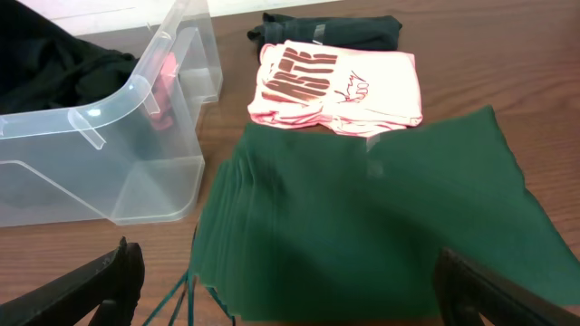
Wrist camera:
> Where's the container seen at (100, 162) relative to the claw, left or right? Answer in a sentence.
Aligning the TCP with the container seen at (100, 162) requires a shift to the left.
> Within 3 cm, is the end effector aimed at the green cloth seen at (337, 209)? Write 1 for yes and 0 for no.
0
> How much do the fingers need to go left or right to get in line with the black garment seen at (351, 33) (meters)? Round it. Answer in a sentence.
The lateral shift required before the jaws line up with the black garment seen at (351, 33) is 0.08 m to the right.
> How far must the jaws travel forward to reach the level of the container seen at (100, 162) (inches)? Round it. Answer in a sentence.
The forward offset of the container seen at (100, 162) from the gripper's fingertips along the tool axis is 4 in.
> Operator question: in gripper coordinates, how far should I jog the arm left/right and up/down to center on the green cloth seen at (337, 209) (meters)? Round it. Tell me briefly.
Move 0.04 m to the right and 0.05 m down.
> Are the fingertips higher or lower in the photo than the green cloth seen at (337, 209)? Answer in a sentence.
In the photo, the fingertips appear lower than the green cloth seen at (337, 209).
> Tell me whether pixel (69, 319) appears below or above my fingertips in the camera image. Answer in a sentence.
In the camera image, pixel (69, 319) is below the fingertips.
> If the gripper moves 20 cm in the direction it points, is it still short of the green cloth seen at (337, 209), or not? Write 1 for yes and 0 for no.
0
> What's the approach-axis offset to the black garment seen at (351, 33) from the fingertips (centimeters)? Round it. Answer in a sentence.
The forward offset of the black garment seen at (351, 33) from the gripper's fingertips along the tool axis is 35 cm.
